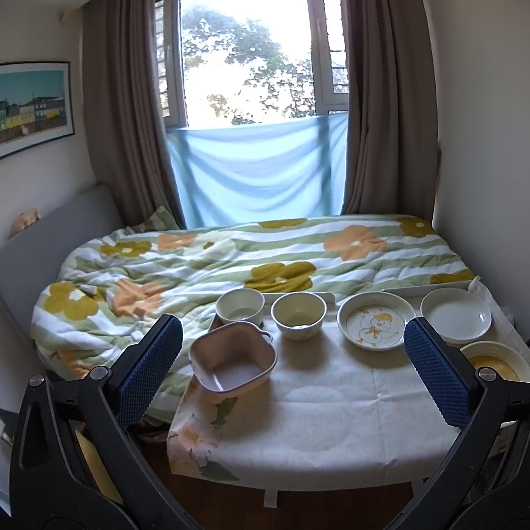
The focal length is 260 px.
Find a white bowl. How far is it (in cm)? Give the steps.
Pixel: (240, 306)
Edge pixels: (215, 306), (263, 305)
Span in pixels = √((263 − 215)² + (306 − 305)²) = 48 px
True span ≈ 11.2 cm
Distance = focal length × true span / span in pixels = 260 × 11.2 / 48 = 60.7 cm
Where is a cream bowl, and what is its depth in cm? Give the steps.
Pixel: (299, 315)
Edge pixels: (272, 318), (325, 314)
Span in pixels = √((325 − 272)² + (318 − 314)²) = 53 px
True span ≈ 11.3 cm
Distance = focal length × true span / span in pixels = 260 × 11.3 / 53 = 55.4 cm
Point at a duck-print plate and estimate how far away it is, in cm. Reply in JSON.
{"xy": [376, 321], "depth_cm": 55.2}
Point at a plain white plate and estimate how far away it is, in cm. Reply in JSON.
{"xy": [455, 313], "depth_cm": 53.4}
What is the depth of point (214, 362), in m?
0.472
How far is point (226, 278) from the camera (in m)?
1.032
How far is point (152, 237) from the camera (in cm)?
132.4
